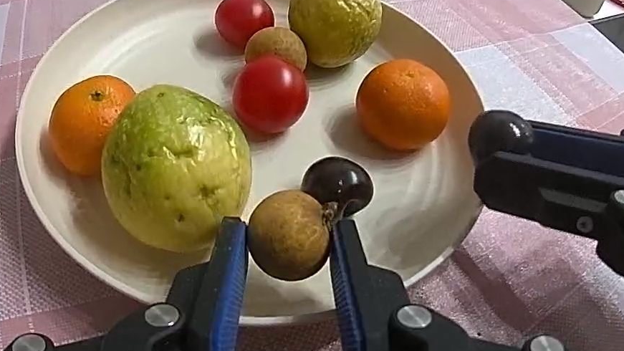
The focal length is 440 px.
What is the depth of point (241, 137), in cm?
13.7
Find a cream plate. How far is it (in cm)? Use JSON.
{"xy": [129, 41], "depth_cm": 21.2}
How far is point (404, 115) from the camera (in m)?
0.169
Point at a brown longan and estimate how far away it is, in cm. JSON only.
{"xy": [288, 235], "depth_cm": 11.0}
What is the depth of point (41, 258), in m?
0.134
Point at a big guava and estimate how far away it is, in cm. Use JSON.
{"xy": [175, 166], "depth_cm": 11.7}
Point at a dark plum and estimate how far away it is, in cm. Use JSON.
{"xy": [338, 180], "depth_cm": 14.9}
